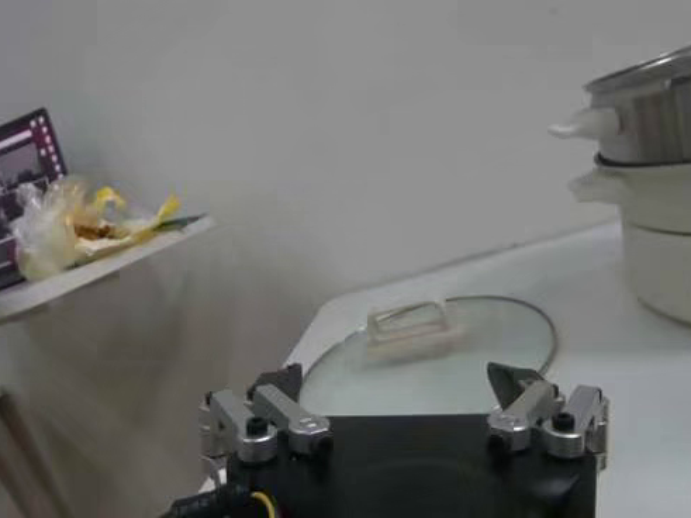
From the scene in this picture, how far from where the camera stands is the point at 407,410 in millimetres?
426

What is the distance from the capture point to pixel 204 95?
0.81 meters

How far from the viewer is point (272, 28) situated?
29.54 inches

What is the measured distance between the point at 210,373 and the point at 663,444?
86.4 centimetres

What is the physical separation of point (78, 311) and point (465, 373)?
0.91 metres

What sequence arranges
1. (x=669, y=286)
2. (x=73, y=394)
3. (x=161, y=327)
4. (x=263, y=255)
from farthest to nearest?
(x=73, y=394) → (x=161, y=327) → (x=263, y=255) → (x=669, y=286)

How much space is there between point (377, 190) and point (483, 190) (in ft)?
0.57

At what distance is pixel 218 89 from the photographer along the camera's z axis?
80.3 cm

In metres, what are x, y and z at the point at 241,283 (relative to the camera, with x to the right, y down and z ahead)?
(-0.199, 0.048, 0.905)

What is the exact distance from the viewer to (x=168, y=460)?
3.577 feet

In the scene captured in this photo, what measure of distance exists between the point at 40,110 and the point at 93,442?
0.77 meters

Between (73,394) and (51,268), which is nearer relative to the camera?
(51,268)

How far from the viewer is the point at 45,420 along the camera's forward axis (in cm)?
115.3

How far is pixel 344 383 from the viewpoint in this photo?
52.0 cm

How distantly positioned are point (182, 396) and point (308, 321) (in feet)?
1.19

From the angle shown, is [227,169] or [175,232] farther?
[227,169]

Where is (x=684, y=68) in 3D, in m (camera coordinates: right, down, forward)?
(0.234, -0.132, 0.309)

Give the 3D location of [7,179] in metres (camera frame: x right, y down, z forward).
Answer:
(-0.604, -0.142, 0.857)

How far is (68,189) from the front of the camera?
546 mm

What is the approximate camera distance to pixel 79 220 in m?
0.54

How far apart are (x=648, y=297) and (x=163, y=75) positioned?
80.1cm

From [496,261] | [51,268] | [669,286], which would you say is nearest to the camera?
[669,286]

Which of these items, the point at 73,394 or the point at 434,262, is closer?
the point at 434,262
